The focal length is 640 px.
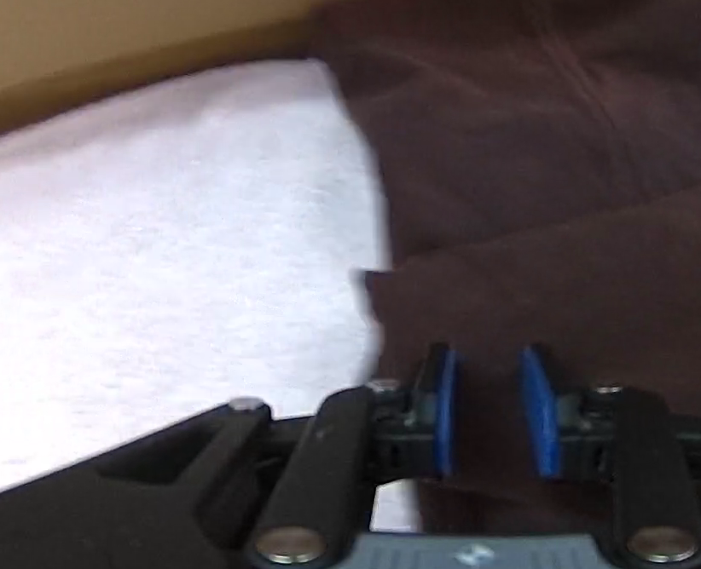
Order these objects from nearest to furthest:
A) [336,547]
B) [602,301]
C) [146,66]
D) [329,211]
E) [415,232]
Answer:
1. [336,547]
2. [602,301]
3. [415,232]
4. [329,211]
5. [146,66]

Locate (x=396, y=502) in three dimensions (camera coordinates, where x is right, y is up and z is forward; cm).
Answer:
(1.0, -5.7, 16.2)

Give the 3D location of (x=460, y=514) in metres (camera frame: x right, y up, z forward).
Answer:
(0.025, -0.058, 0.151)

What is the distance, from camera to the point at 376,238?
217 mm

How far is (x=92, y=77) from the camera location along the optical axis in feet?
0.89

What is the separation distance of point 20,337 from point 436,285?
15.3cm

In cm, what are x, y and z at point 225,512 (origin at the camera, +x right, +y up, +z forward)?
(-1.7, -3.0, 7.9)

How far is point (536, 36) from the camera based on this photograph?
9.65 inches

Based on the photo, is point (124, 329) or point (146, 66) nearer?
point (124, 329)

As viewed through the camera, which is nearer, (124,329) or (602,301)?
(602,301)

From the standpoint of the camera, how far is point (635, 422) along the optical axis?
89 mm

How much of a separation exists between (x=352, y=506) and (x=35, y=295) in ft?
0.63

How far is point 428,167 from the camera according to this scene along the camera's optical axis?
7.98 inches

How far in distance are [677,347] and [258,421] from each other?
0.362 ft

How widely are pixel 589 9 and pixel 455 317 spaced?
165 millimetres

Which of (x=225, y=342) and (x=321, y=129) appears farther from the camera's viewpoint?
(x=321, y=129)

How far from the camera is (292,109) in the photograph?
25.7cm

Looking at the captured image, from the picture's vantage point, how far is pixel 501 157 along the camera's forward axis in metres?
0.20

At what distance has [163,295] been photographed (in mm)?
216

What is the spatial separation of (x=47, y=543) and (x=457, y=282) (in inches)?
5.13

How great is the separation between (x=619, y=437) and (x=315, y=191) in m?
0.17

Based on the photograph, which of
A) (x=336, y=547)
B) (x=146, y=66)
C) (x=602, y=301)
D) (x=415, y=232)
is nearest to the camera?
(x=336, y=547)

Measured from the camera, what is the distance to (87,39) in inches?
9.88
